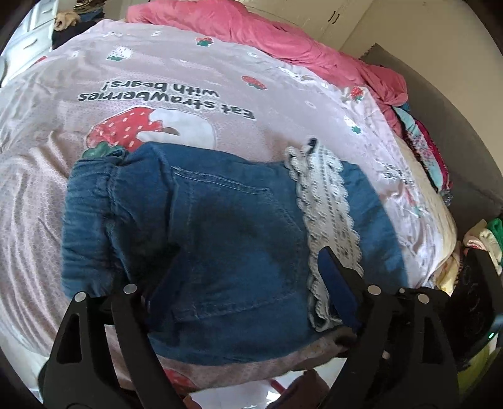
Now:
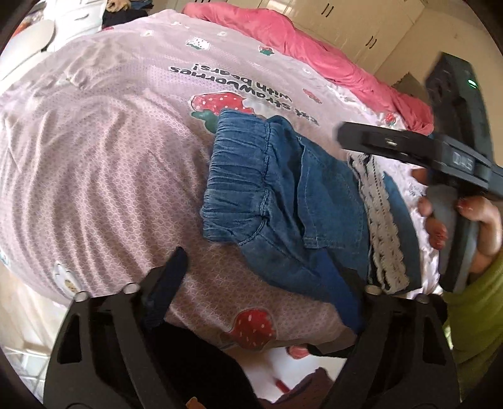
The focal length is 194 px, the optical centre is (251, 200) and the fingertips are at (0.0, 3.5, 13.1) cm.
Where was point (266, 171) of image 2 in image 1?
[109, 246]
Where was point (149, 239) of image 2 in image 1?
[52, 310]
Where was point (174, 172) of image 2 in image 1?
[60, 238]
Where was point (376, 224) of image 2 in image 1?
[322, 239]
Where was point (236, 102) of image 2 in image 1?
[142, 117]
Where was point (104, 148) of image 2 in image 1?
[14, 220]
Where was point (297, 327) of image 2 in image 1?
[219, 379]
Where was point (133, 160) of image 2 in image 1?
[30, 232]
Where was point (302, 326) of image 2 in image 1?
[225, 378]
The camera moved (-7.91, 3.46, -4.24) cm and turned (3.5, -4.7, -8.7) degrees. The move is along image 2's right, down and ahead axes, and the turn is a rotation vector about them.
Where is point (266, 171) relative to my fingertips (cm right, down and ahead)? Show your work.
Match in image 1: (109, 246)
Lens distortion: too large to triangulate
Depth by eye: about 12.3 cm
Right of the camera = (x - centre x) * depth / focal length = (266 - 251) * 12.3 / 194 = 1.0 cm
Down from the camera = (y - centre y) * depth / focal length = (171 - 200) * 12.3 / 194 = -1.8 cm
From the fingertips = (right, down, depth) - fingertips = (1.0, -1.8, 12.3) - (0.0, 3.5, 13.1) = (1.0, -5.3, -0.8) cm
Is that point where the fingertips would close? no
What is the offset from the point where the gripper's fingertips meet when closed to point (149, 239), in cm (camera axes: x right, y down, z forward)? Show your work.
Match in image 1: (52, 310)
Lens distortion: too large to triangulate
Depth by eye: about 11.1 cm
Right of the camera: about -6.6 cm
Down from the camera: about 2.6 cm
From the fingertips = (right, down, depth) - fingertips = (-6.6, 2.6, 11.1) - (0.0, 3.5, 13.1) = (-6.6, -0.9, -2.0) cm
Is that point where the fingertips would close? no
